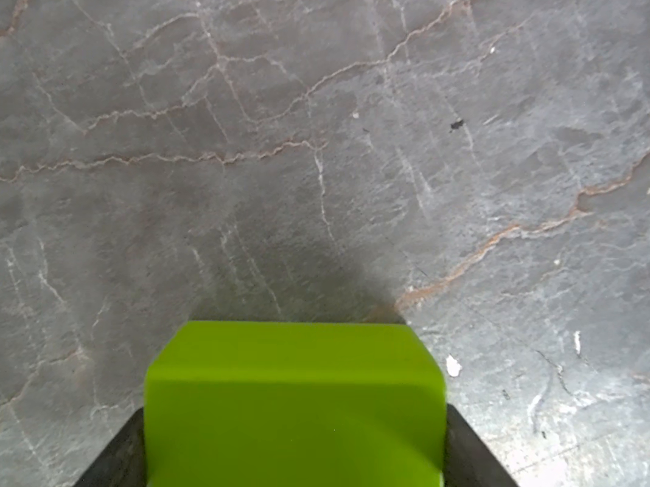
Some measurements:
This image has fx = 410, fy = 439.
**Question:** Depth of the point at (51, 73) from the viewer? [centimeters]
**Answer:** 9.5 cm

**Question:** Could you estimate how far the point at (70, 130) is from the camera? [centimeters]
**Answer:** 9.8 cm

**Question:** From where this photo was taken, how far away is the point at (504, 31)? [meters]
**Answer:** 0.101 m

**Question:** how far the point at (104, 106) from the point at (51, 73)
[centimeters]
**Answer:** 1.6 cm

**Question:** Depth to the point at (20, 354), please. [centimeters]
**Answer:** 10.5 cm

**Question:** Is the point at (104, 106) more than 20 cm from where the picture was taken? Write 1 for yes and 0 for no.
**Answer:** 0

